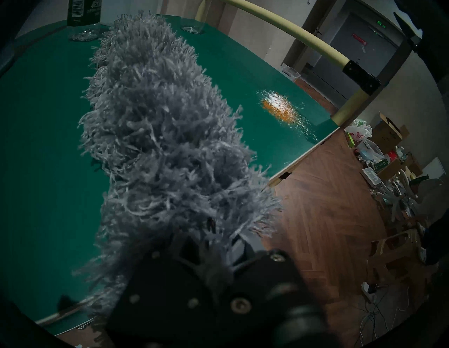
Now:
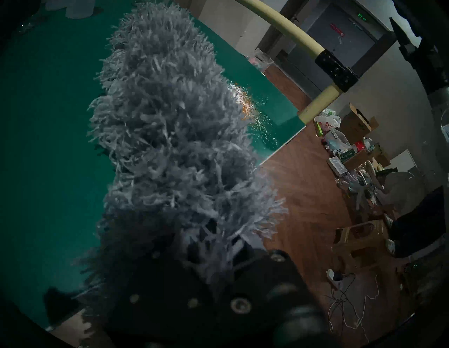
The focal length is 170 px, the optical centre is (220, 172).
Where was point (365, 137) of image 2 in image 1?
[397, 147]
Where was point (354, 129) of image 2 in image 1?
[386, 139]
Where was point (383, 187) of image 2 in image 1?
[416, 196]
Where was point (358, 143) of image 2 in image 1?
[390, 152]
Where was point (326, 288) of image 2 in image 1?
[360, 302]
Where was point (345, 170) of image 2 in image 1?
[379, 181]
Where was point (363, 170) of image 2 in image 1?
[397, 181]
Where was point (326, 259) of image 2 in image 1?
[361, 272]
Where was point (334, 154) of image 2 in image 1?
[367, 165]
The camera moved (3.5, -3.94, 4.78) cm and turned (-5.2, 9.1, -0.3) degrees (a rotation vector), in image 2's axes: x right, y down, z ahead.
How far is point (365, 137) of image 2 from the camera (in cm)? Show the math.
Match in image 1: (397, 147)
Lens distortion: too large to triangulate
Estimated depth ≈ 283.3 cm
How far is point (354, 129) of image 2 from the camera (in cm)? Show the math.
Match in image 1: (386, 139)
Lens distortion: too large to triangulate
Estimated depth ≈ 256.9 cm
